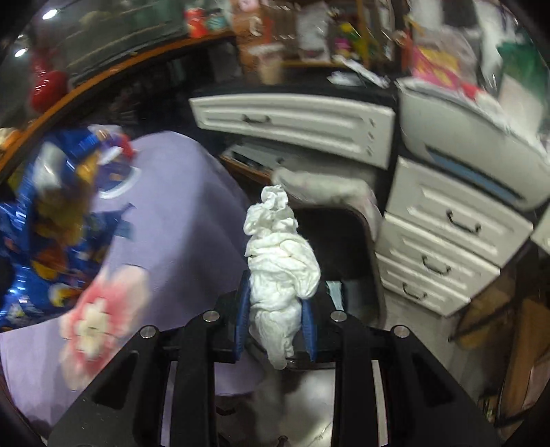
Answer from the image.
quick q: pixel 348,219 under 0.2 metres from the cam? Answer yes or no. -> no
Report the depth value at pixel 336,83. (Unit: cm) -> about 41.6 centimetres
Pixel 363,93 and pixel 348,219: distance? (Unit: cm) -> about 27.9 centimetres
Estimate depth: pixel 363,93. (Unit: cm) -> about 36.1 centimetres
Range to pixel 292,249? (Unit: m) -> about 0.096 metres
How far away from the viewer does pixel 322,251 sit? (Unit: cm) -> about 52.3 centimetres
